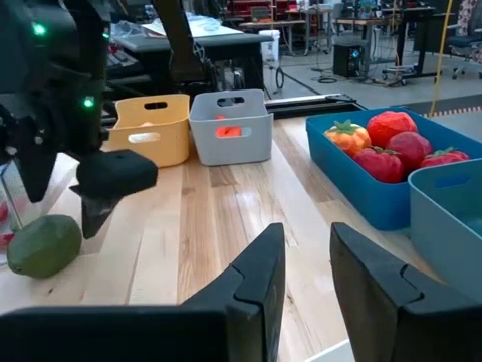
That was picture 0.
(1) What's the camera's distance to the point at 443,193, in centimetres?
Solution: 33.1
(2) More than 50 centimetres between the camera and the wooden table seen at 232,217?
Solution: no
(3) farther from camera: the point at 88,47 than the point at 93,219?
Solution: no
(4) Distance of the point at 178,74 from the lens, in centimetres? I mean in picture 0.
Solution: 68.4
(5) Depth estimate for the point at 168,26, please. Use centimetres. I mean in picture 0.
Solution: 59.5
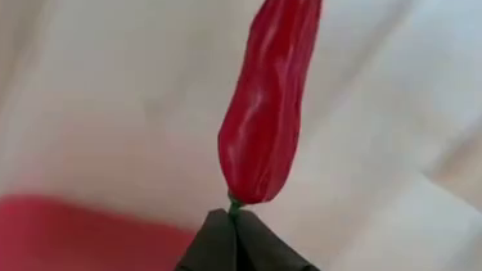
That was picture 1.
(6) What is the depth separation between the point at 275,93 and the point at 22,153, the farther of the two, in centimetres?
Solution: 4.5
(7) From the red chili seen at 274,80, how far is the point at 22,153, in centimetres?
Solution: 10.1
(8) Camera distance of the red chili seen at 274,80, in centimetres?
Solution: 10.1
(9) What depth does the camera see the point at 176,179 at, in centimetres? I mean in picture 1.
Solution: 15.2
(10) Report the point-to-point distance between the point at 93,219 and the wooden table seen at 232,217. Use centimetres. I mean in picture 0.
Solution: 15.8
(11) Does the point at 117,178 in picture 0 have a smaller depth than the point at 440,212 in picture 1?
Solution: no
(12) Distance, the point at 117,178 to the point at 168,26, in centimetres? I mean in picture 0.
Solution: 41.4
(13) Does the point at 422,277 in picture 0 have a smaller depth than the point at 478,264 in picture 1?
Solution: yes
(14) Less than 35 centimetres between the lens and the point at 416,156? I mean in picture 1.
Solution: yes
